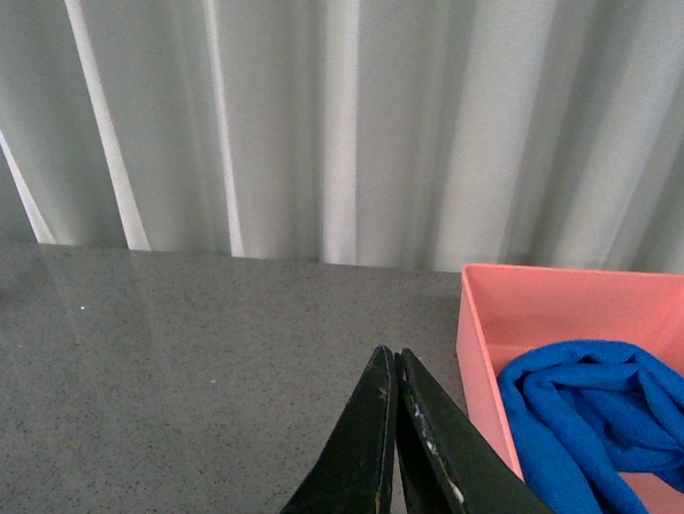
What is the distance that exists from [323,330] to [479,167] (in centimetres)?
28.0

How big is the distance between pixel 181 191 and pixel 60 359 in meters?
0.273

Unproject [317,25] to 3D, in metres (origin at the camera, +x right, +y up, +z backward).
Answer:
(-0.028, 0.265, -0.522)

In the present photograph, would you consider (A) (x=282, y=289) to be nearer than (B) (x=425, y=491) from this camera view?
No

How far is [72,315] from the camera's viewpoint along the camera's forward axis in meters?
0.559

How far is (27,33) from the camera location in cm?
54.9

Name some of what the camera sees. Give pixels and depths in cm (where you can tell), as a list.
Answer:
- salmon-pink bin (478,320)
- blue towel (597,420): 39.0 cm
- desktop (183,355): 50.1 cm

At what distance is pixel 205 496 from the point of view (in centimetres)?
36.4

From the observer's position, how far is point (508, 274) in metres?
0.483

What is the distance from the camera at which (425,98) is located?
550mm

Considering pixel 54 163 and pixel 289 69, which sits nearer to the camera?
pixel 289 69

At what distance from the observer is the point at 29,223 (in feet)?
2.322

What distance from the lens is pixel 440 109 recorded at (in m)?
0.556

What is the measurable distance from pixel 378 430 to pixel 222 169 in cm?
58.4

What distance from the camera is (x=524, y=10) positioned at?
1.544 feet

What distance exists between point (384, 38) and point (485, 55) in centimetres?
11.4

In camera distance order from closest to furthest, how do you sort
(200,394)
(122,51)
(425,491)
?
(425,491)
(200,394)
(122,51)

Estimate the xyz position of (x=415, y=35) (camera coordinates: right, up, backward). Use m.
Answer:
(0.082, 0.247, -0.506)
